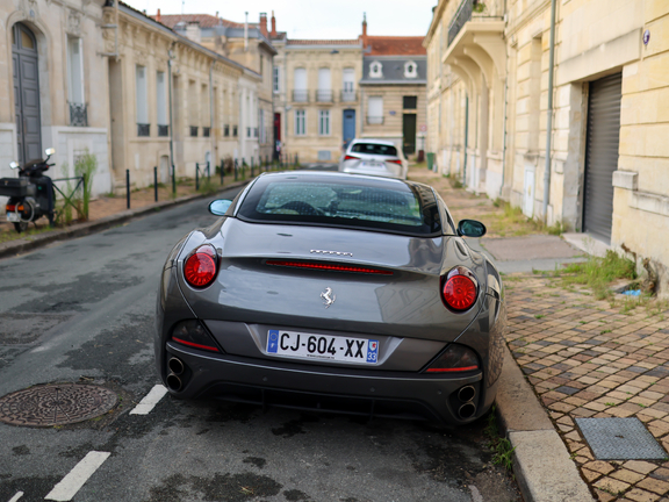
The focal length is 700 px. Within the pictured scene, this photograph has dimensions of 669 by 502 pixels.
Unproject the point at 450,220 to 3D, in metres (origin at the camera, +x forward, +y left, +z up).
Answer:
(4.56, -0.75, 0.20)

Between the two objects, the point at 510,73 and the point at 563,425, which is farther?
the point at 510,73

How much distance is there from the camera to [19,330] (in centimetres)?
599

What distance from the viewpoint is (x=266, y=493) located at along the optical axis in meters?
3.26

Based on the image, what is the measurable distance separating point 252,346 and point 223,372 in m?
0.20

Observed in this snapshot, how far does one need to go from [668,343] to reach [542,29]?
31.3ft

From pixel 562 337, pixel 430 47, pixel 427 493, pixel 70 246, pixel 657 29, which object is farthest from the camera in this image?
pixel 430 47

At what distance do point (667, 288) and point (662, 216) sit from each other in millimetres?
748

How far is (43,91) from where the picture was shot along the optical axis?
17.6m

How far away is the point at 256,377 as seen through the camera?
137 inches

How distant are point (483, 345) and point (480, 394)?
0.27m

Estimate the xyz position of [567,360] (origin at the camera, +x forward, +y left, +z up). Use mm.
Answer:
(5137, -1690, -797)

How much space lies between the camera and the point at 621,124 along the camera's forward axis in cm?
889

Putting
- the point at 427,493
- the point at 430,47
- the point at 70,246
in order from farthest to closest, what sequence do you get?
the point at 430,47 → the point at 70,246 → the point at 427,493

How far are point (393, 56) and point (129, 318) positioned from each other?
62.3m

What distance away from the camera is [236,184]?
2937 centimetres

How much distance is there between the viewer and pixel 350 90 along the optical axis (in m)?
65.3

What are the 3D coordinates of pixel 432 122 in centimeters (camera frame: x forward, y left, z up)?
(4600, -640, 837)

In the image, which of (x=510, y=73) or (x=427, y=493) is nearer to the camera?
(x=427, y=493)

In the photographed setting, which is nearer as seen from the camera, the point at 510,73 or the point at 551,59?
the point at 551,59

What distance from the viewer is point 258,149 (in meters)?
48.3

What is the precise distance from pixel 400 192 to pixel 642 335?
2.57m

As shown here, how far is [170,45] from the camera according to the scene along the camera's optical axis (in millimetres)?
27963
